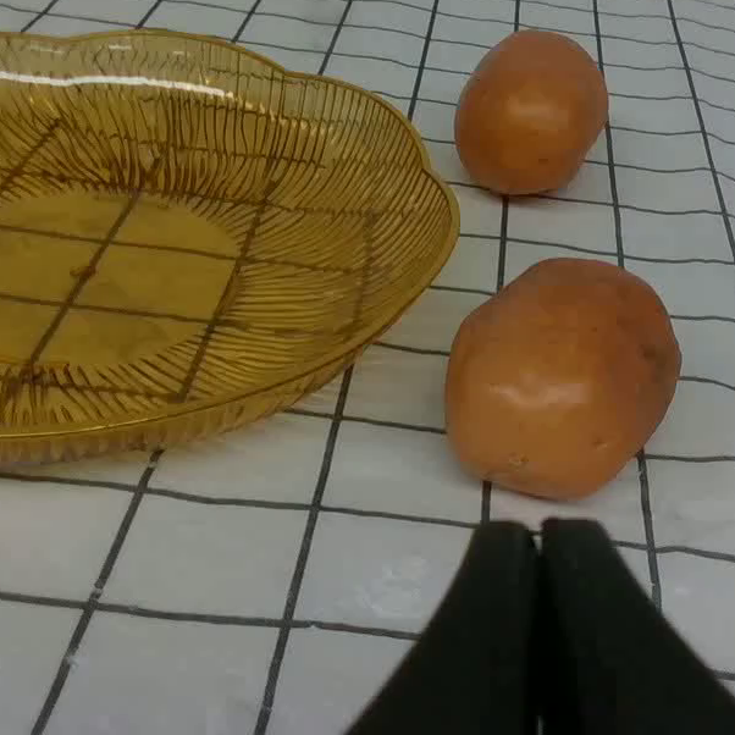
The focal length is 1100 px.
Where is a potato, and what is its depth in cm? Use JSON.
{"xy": [563, 366], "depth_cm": 29.8}
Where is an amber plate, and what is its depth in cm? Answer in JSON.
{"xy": [65, 244], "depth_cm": 40.1}
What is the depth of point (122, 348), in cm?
35.9
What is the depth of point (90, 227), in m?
0.411
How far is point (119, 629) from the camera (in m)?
0.273
